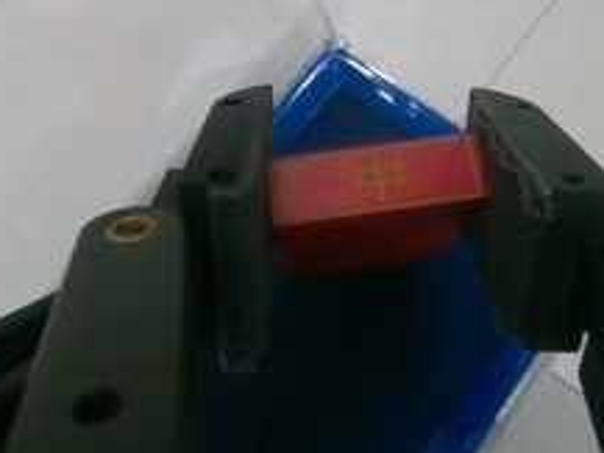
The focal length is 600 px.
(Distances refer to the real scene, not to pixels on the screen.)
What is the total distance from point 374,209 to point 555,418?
0.08m

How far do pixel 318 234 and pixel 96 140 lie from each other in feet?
0.29

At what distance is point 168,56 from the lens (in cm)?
17.1

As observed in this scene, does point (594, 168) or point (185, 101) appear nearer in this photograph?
point (594, 168)

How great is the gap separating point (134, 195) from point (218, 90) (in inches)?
1.46

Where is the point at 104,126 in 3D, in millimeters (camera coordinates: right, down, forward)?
(-54, -28, 166)

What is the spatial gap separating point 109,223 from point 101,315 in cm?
1.9

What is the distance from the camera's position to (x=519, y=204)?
0.09 meters

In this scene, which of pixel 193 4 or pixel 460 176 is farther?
pixel 193 4

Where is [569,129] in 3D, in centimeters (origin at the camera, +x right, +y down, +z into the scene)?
(7.3, -2.7, 16.0)

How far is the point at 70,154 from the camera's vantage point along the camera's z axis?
6.45 inches

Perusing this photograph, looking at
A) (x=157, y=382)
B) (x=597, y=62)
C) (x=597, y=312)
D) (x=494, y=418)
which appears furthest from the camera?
(x=597, y=62)

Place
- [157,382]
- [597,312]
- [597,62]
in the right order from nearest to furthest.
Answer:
[157,382] < [597,312] < [597,62]

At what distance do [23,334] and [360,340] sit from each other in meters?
0.07

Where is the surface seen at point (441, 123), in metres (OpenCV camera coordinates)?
(0.034, -0.025, 0.145)

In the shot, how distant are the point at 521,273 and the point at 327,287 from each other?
0.190 feet

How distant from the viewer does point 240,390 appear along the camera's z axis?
132 millimetres

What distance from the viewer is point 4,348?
7.5cm

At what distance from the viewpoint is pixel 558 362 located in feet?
0.47

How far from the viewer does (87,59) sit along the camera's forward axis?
6.76 inches

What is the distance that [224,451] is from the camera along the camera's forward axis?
0.13m

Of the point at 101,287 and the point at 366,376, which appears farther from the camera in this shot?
the point at 366,376

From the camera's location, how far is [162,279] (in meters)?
0.07
